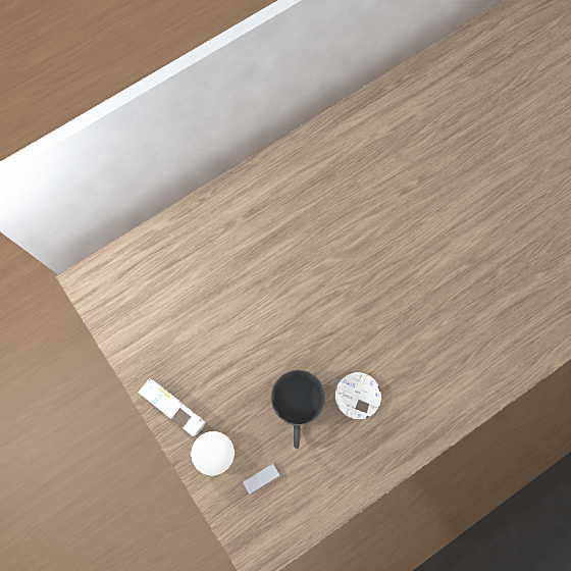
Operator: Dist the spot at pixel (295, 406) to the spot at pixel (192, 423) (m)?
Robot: 0.187 m.
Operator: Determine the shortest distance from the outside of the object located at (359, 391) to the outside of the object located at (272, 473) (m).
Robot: 0.152 m.
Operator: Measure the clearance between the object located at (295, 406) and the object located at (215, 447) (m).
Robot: 0.091 m.
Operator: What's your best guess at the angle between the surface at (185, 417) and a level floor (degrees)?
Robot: 0 degrees.
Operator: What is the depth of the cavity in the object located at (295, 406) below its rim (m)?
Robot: 0.072 m.
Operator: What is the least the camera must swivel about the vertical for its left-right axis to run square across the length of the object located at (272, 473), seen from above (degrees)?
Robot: 56 degrees.
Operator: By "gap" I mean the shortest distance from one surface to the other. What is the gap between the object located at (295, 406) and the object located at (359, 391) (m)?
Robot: 0.024 m.
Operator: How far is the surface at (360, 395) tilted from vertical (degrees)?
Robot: 90 degrees.
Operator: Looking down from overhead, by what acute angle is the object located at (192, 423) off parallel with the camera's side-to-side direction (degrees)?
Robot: 37 degrees.
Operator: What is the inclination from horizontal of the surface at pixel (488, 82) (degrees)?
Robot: 0 degrees.
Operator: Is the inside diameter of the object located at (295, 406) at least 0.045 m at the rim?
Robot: Yes.
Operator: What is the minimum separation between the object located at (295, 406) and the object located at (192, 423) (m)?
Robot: 0.122 m.
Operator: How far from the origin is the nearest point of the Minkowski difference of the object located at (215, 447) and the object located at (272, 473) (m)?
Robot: 0.038 m.
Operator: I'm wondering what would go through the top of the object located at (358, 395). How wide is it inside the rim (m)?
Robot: 0.078 m.
